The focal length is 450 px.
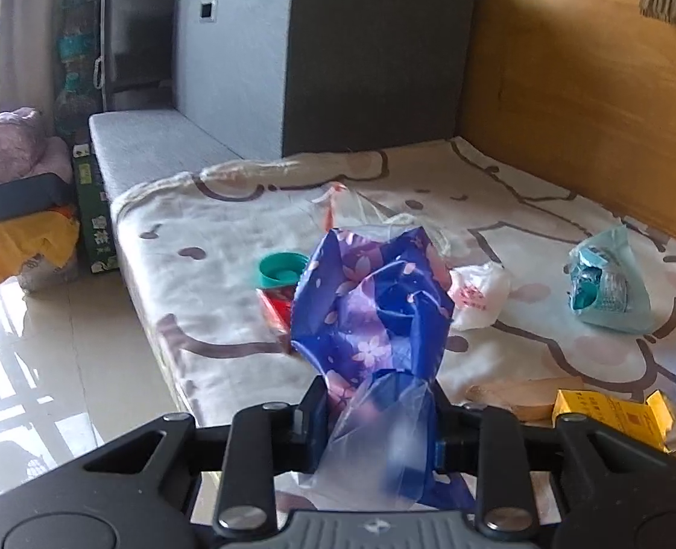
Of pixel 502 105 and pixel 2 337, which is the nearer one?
pixel 502 105

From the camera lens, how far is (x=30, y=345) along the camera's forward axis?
105.9 cm

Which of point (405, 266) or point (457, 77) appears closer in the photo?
point (405, 266)

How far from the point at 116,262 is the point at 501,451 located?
1.507 m

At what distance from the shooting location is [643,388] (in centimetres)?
29.4

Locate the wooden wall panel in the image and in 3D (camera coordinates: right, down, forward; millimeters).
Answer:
(647, 132), at (424, -202, 493)

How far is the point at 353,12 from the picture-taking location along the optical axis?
552 mm

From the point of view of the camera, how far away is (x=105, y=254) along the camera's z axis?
4.369 feet

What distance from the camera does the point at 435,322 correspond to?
0.141 m

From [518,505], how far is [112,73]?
1317 millimetres

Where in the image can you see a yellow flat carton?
[608,413]

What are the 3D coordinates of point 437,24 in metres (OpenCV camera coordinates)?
(0.152, -0.405, 0.633)

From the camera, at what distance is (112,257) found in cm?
135.0

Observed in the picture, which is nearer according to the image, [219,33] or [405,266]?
[405,266]

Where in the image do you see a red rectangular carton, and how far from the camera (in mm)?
[275, 310], 322 mm

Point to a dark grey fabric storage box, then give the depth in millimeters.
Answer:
[329,42], 561 millimeters

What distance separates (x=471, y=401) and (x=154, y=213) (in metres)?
0.392

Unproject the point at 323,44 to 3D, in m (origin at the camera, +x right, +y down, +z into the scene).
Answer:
(-0.025, -0.314, 0.559)

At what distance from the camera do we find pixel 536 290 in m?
0.413

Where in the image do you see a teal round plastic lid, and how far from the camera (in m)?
(280, 267), 0.407 m

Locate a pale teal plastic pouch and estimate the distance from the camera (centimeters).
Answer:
[608, 288], 33.7 centimeters

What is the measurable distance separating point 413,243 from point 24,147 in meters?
1.375

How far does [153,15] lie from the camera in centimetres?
100.4
